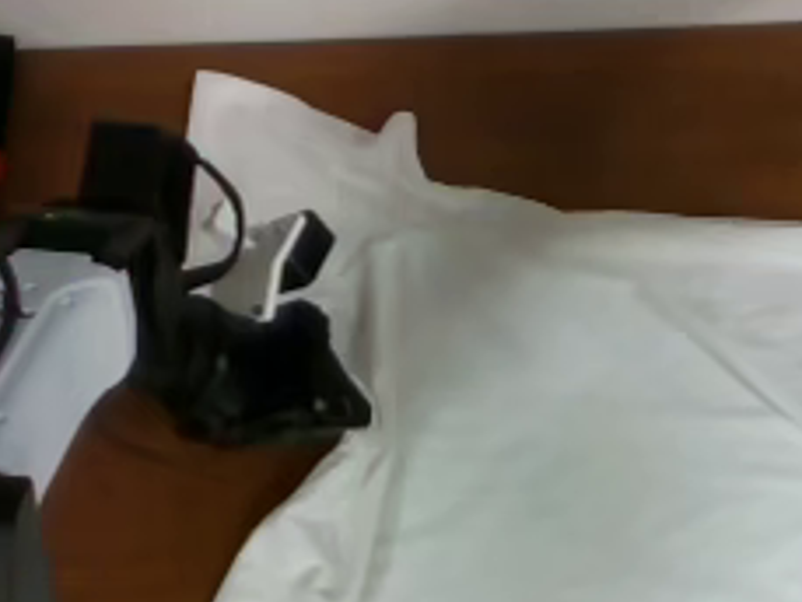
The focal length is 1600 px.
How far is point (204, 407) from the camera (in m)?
0.850
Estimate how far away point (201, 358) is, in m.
0.824
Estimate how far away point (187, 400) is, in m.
0.840
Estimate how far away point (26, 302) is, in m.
0.660
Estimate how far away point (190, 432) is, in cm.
89.4
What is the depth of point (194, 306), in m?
0.828
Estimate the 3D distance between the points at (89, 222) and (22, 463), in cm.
17.2
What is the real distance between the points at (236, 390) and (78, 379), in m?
0.186
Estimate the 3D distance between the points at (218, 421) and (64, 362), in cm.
23.5
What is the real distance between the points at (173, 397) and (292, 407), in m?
0.062
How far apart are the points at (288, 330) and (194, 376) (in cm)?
6.1
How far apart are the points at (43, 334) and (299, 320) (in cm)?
22.8
